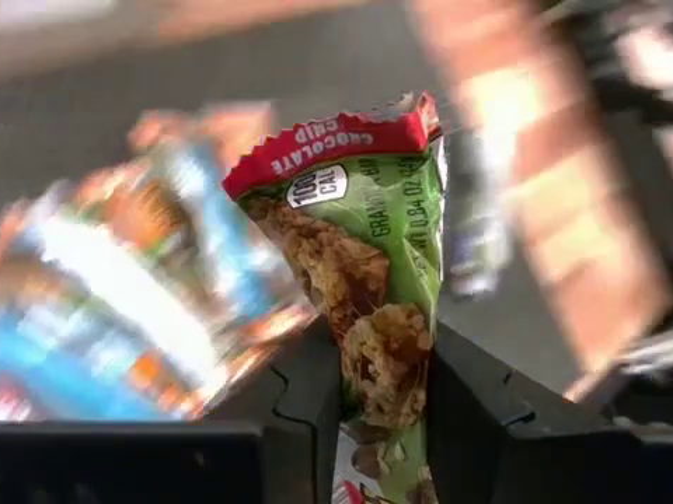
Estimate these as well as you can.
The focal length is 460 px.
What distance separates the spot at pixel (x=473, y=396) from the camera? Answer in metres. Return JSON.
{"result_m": 0.066}
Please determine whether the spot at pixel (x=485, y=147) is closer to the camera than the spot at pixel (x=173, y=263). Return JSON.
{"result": false}
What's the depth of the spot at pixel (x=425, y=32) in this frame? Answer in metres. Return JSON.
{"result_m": 0.378}
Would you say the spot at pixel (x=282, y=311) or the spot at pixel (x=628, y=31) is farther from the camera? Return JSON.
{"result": "spot at pixel (x=628, y=31)"}
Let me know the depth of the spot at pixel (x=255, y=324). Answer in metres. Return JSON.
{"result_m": 0.248}
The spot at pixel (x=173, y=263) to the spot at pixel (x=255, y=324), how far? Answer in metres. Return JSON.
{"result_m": 0.054}
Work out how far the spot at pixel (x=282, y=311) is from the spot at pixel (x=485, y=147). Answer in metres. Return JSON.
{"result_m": 0.241}
